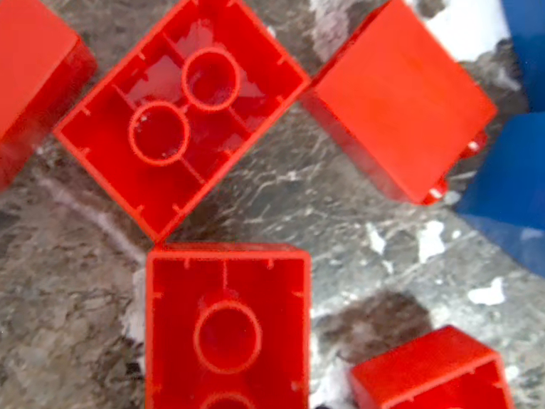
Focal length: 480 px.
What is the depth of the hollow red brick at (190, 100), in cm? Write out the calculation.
Real size ~ 4.7 cm
Edge pixels: (104, 188), (264, 27)
Size in the image = sqrt((264 - 104)**2 + (188 - 27)**2) = 227 px
Distance from the camera = focal length * real size / size in the image = 480 * 4.7 / 227 = 9.9 cm
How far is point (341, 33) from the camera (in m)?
0.132
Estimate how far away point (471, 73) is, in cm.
13.7
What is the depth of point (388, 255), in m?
0.135
